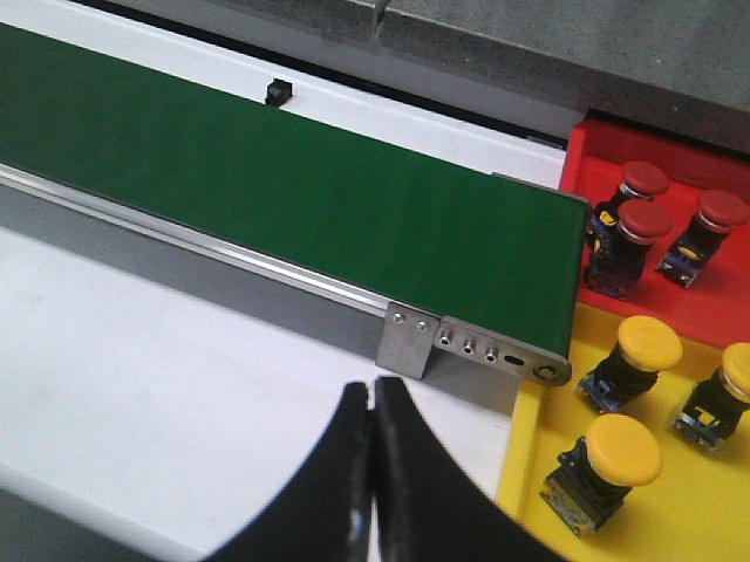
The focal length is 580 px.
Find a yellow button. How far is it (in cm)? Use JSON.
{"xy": [624, 451], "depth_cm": 29.0}
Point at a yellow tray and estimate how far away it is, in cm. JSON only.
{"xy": [691, 515], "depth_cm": 34.9}
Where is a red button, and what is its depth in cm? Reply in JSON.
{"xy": [645, 178], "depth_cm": 44.7}
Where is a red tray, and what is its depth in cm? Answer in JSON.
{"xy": [709, 313], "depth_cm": 46.3}
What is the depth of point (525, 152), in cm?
59.4
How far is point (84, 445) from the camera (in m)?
0.342
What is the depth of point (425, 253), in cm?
38.0
